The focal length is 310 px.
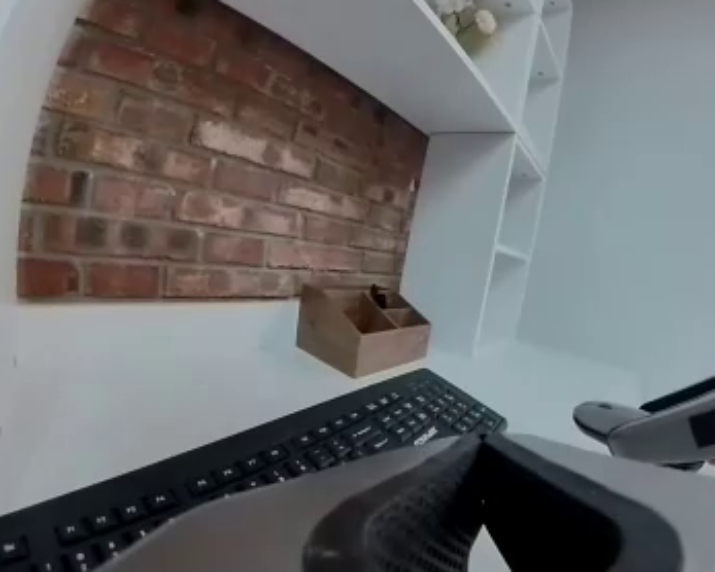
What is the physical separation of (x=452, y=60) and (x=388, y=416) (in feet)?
1.617

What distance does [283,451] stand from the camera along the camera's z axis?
234mm

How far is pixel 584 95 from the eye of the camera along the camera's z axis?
2.317 ft

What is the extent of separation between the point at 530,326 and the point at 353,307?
1.785 feet

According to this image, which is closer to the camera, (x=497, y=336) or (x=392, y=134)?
(x=392, y=134)

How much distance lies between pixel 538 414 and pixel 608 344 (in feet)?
1.668

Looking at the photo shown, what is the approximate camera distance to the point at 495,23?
565 millimetres

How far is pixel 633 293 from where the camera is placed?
2.081ft

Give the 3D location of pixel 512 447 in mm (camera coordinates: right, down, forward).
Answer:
(46, 54, 85)

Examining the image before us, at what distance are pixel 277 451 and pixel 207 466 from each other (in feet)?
0.170

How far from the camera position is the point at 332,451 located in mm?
244

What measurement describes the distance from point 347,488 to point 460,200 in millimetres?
664

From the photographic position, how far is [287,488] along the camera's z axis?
0.270ft

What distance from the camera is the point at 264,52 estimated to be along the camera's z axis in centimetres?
49.8

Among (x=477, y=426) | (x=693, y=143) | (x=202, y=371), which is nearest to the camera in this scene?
(x=477, y=426)

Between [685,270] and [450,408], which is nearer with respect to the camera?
[450,408]

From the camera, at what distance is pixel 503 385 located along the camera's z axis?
19.47 inches

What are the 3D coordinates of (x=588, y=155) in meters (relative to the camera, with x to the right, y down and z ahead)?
(0.640, -0.398, 0.690)

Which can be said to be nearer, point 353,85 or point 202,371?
point 202,371

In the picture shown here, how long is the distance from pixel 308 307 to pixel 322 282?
158 millimetres

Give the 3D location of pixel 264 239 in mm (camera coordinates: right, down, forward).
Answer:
(-174, -85, 606)

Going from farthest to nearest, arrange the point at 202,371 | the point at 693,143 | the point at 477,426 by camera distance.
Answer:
the point at 693,143
the point at 202,371
the point at 477,426

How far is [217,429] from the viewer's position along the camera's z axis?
0.333m
